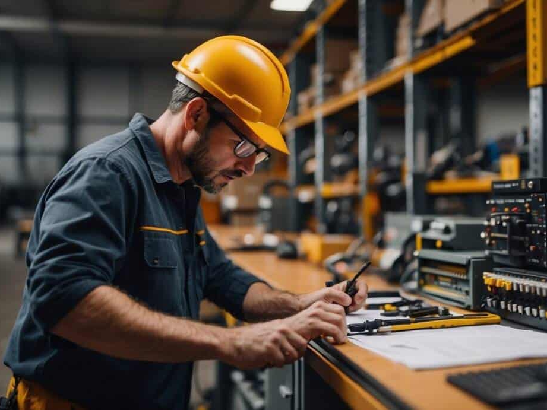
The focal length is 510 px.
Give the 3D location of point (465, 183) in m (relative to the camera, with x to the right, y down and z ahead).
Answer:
(0.78, -0.09, 2.12)

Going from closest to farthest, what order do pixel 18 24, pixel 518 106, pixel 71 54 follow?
pixel 518 106
pixel 18 24
pixel 71 54

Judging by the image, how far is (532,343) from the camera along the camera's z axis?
1055mm

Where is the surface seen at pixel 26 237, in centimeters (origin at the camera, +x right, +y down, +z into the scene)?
(-413, 55, 842)

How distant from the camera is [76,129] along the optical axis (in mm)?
12457

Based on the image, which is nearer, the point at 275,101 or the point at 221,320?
the point at 275,101

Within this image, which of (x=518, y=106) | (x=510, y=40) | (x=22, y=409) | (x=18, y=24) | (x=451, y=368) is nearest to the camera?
(x=451, y=368)

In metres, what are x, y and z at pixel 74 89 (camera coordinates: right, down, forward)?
(-4.89, -2.84, 12.40)

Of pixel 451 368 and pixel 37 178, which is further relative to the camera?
pixel 37 178

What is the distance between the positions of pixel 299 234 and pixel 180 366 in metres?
2.72

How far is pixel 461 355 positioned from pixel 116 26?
945cm

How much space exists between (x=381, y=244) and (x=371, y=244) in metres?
0.05

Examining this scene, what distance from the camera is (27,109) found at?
487 inches

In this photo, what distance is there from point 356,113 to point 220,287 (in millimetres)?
2231

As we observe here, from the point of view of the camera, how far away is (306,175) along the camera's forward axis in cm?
428

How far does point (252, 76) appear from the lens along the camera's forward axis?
1352 mm

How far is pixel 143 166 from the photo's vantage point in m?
1.31

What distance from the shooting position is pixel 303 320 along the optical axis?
1.11m

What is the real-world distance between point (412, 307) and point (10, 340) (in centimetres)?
104

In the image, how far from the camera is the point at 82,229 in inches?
40.9

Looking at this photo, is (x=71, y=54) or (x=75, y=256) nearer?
(x=75, y=256)

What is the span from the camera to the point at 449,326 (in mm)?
1246

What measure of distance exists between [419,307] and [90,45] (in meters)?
11.4
